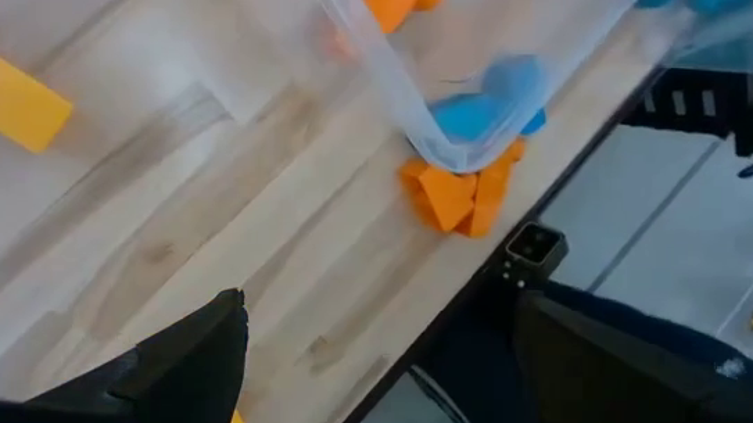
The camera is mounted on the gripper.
### you're the gripper. is the small yellow block at (7, 101) less than 0.3 m from your fingertips?
yes

